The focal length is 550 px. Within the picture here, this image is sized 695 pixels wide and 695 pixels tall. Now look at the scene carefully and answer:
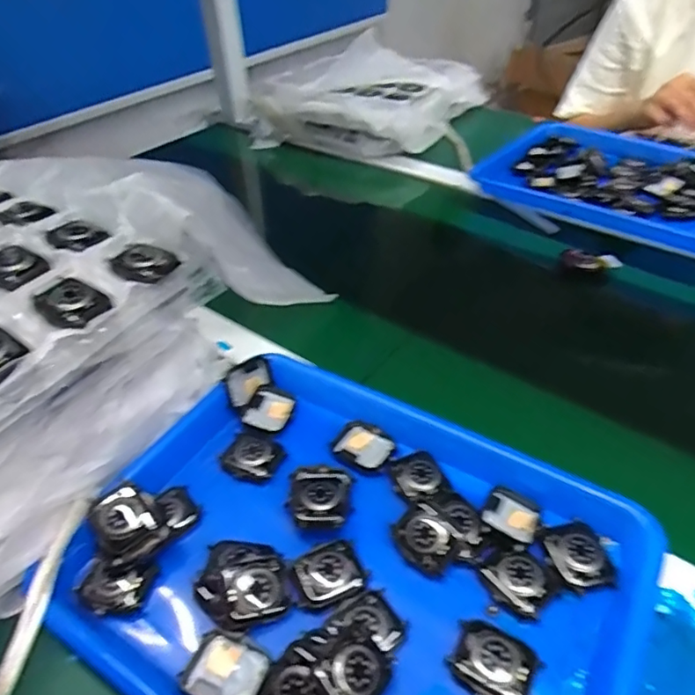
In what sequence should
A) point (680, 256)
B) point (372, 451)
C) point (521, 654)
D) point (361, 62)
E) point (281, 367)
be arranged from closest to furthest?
point (521, 654), point (372, 451), point (281, 367), point (680, 256), point (361, 62)

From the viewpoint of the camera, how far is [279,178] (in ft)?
3.223

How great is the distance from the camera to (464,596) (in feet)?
1.117

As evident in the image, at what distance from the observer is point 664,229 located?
2.105 feet

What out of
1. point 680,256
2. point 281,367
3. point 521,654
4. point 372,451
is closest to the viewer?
point 521,654

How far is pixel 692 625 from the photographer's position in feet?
1.076

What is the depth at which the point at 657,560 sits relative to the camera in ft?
1.092

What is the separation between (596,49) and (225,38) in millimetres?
604

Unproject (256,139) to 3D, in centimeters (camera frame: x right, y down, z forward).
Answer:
(-14.8, -33.8, 90.1)

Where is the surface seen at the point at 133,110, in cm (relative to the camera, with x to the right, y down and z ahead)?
(-58.4, -64.6, 151.3)

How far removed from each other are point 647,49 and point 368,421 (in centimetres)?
79.5

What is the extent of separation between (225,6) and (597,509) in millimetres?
858

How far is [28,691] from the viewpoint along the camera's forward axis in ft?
1.036

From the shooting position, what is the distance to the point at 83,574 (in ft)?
1.168

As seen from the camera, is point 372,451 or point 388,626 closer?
point 388,626

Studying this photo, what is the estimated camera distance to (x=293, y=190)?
1.001 metres

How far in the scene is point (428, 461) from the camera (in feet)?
1.317

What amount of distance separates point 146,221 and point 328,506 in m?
0.250

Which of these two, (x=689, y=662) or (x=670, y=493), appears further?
(x=670, y=493)

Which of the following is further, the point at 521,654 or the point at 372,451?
the point at 372,451

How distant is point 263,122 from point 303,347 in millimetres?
482

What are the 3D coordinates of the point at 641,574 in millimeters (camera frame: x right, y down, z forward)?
(175, 135, 330)

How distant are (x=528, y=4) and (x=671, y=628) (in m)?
2.739
